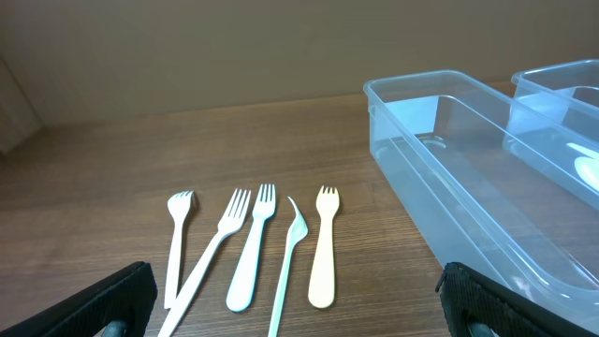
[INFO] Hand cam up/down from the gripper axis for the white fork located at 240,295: down
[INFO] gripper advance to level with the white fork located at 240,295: 12.0 cm
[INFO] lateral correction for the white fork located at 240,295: left
